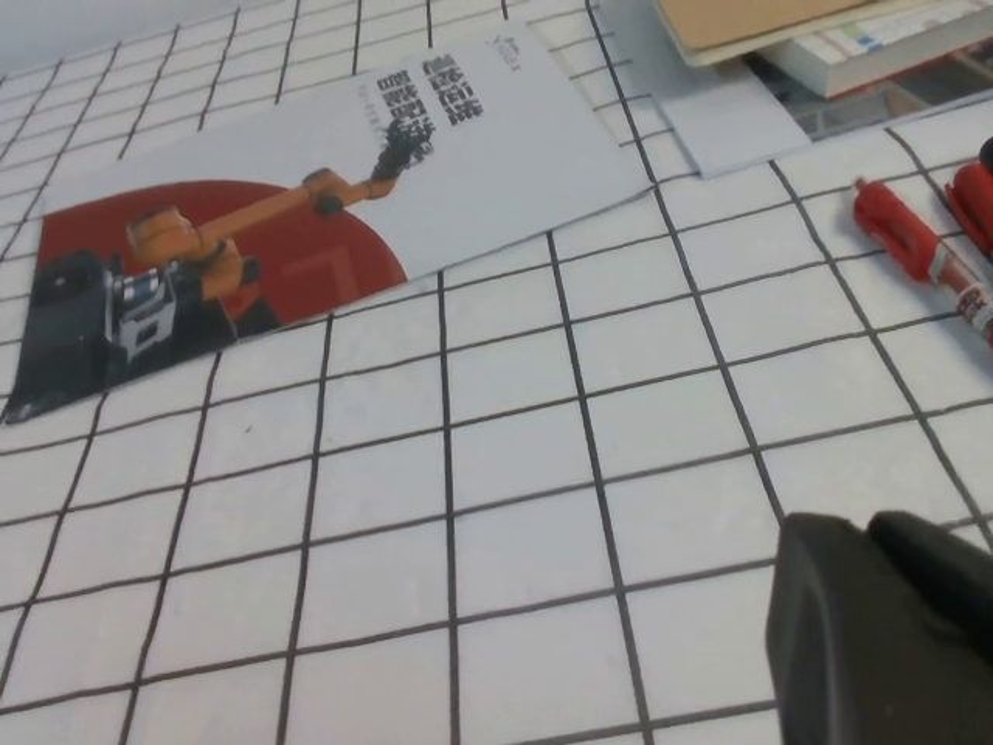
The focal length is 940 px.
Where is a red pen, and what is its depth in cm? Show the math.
Pixel: (928, 259)
Edge pixels: (912, 277), (944, 242)
Span in the image = √((944 − 912)² + (277 − 242)²) = 47 px
Actual span ≈ 1.5 cm
Distance from the camera = focal length × actual span / span in the image = 940 × 1.5 / 47 = 30.0 cm
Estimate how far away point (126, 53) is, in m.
0.686
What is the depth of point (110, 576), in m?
0.314
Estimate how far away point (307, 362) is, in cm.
37.2
